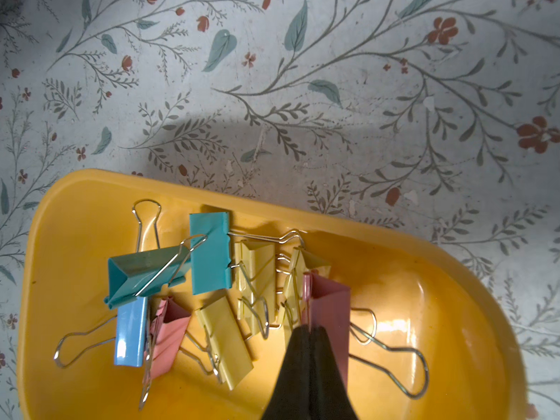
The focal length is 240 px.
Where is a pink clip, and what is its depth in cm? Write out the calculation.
Position in the image: (171, 322)
Edge pixels: (152, 335), (180, 345)
Span in pixels = sqrt((180 - 152)^2 + (345 - 335)^2) = 30 px
Physical span: about 2.2 cm
Distance from the camera = focal length * physical span / span in pixels = 240 * 2.2 / 30 = 17.6 cm
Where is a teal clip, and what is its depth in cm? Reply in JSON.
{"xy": [210, 260], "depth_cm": 16.0}
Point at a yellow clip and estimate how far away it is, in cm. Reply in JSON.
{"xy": [215, 315], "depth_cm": 16.2}
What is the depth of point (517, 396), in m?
0.07
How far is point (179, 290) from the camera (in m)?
0.18
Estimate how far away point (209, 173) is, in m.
0.18
